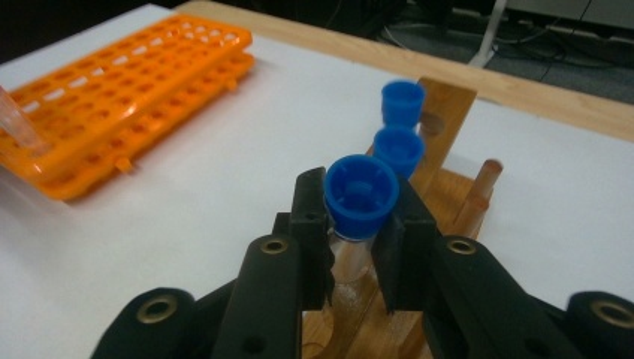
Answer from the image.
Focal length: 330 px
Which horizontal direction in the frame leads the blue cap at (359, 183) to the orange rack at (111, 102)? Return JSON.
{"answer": "left"}
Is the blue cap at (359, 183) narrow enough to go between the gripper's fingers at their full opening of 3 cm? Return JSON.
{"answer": true}
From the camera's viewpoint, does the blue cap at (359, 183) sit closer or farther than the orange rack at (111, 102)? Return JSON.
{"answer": "closer"}
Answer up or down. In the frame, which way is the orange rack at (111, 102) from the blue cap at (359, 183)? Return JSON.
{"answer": "up"}
